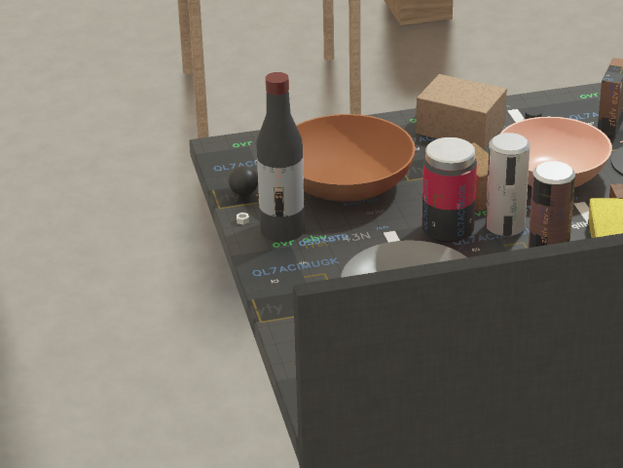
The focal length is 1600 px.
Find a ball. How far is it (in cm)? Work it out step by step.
Location: (242, 180)
Edge pixels: (243, 166), (243, 195)
Size in the image = 195 - 166 = 29 px
True size: about 4.0 cm
Distance from the camera = focal length * true size / size in the image = 1600 * 4.0 / 29 = 220.7 cm
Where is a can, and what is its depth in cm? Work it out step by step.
Location: (551, 204)
Edge pixels: (530, 203), (572, 206)
Size in the image = sqrt((572 - 530)^2 + (206 - 203)^2) = 42 px
True size: about 5.2 cm
Distance from the camera = focal length * true size / size in the image = 1600 * 5.2 / 42 = 198.1 cm
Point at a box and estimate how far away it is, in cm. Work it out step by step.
Location: (611, 98)
Edge pixels: (609, 134), (615, 58)
Size in the image = sqrt((615 - 609)^2 + (134 - 58)^2) = 76 px
True size: about 11.2 cm
Distance from the camera = focal length * true size / size in the image = 1600 * 11.2 / 76 = 235.8 cm
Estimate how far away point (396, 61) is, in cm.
426.2
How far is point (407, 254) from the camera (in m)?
2.08
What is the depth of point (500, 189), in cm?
208.6
